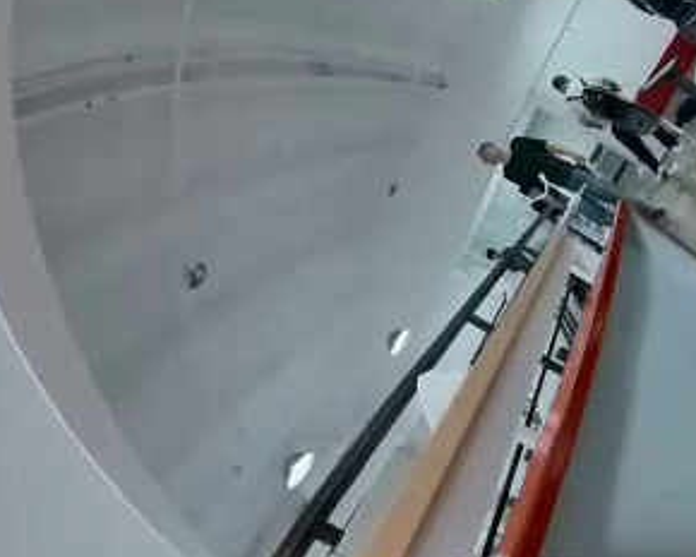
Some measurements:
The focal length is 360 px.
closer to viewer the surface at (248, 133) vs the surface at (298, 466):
surface at (248, 133)
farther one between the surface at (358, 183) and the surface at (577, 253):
surface at (358, 183)
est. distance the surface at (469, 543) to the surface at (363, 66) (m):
4.6
